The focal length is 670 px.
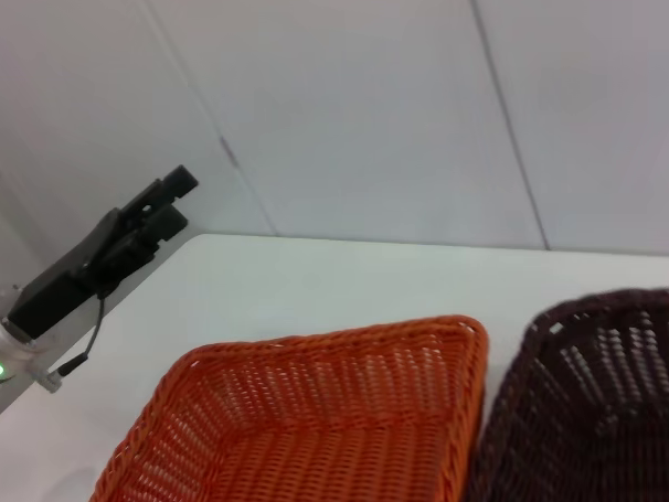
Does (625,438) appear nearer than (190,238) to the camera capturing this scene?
Yes

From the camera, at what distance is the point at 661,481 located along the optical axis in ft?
1.379

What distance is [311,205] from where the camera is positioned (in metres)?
0.846

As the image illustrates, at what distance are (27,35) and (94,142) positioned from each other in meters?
0.178

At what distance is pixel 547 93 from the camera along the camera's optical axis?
1.826ft

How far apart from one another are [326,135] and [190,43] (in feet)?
0.628

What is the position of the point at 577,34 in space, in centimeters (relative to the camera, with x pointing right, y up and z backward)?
(18.4, 16.4, -51.0)

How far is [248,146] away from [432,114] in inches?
11.07

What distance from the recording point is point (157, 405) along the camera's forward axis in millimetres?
567

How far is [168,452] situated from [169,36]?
476 millimetres

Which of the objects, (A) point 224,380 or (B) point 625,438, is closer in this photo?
(B) point 625,438

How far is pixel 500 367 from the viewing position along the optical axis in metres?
0.572

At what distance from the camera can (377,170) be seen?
734 mm

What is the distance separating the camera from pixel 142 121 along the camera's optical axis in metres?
0.936

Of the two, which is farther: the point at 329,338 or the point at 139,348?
the point at 139,348

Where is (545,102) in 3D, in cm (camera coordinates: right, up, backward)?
(17.7, 12.5, -56.3)

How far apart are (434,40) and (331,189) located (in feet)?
0.851

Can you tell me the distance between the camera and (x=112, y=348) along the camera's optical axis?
0.875 meters

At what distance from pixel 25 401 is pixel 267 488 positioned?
0.455 m

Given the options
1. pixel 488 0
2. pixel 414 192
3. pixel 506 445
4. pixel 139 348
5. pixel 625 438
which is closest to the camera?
pixel 506 445

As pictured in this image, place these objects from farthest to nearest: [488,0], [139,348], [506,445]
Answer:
[139,348], [488,0], [506,445]

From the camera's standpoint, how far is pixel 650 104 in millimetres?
514

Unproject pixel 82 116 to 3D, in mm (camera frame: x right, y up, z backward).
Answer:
(-381, 204, -1018)
